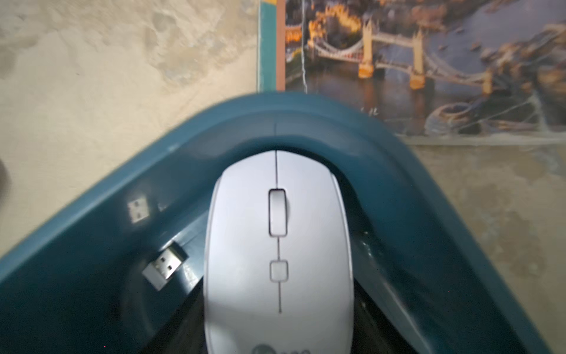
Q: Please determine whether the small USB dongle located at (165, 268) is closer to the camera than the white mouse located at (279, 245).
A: No
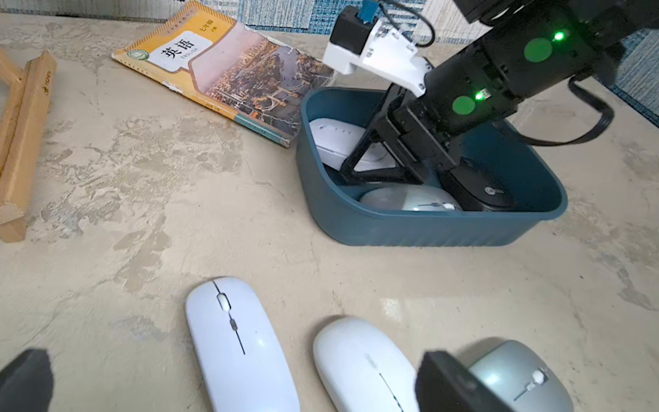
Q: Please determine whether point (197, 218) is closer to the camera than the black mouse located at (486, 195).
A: Yes
